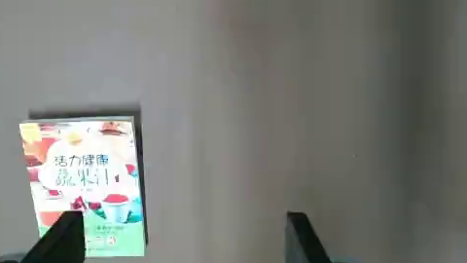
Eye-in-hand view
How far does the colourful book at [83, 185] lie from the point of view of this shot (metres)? 0.594
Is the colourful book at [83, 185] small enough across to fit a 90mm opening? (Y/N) N
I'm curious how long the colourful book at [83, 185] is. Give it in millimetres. 249
